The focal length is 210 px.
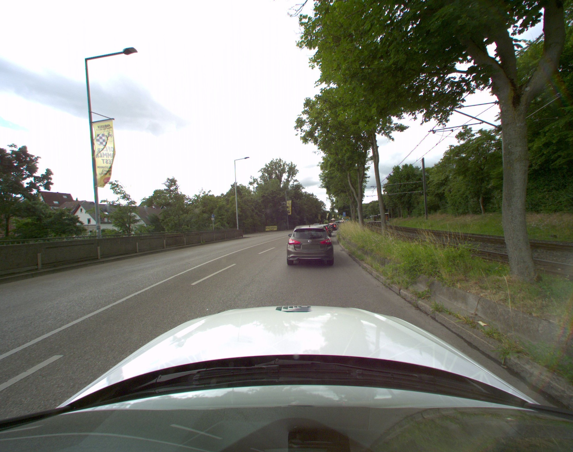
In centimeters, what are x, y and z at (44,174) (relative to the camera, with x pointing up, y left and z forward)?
(310, 1539, 1342)

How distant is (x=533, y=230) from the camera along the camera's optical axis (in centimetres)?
1425

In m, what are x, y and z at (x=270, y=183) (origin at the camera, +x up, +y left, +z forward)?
(11.33, 5.54, 59.32)

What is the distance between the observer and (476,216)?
23.9 metres

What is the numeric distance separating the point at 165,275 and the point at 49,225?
12.5 metres

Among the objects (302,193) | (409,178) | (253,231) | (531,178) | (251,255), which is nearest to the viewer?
(251,255)

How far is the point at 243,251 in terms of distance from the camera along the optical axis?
1239cm

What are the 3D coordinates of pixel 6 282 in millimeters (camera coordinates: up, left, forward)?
(-1625, 8122, 6121)

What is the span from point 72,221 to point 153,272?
11.2 metres

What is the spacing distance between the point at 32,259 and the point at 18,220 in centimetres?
1201

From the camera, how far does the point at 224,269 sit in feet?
24.6

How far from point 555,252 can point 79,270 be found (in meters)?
18.0

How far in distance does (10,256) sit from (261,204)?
42987mm

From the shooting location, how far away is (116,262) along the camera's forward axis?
374 inches

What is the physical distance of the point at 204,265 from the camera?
832 centimetres

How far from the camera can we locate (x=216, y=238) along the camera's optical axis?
20.5m

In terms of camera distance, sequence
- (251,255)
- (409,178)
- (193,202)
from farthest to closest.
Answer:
(409,178)
(193,202)
(251,255)

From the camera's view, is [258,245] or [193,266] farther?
[258,245]

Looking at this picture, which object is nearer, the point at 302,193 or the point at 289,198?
the point at 289,198

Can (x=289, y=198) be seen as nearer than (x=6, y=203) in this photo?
No

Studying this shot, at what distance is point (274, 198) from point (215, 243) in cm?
3512

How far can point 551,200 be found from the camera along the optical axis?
1625 cm

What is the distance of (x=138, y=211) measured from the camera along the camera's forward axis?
21.2m
